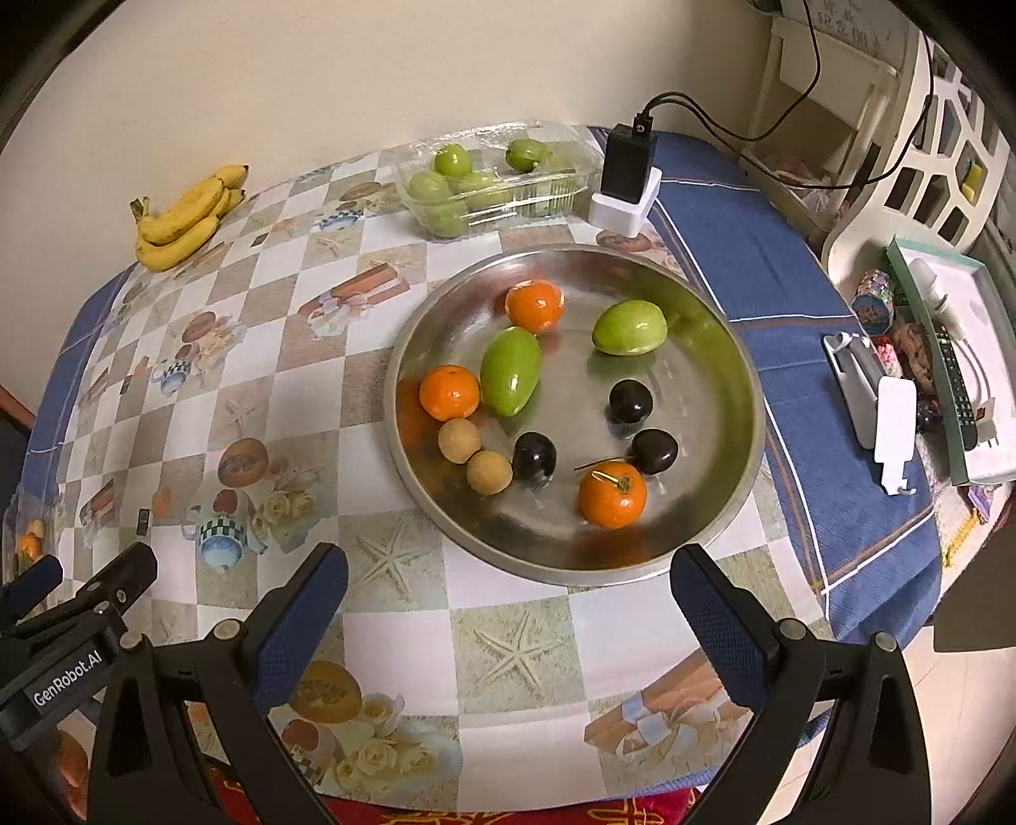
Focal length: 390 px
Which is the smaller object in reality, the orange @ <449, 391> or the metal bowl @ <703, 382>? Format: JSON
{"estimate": "orange"}
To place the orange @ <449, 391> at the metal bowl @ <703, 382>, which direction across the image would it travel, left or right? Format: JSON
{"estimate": "right"}
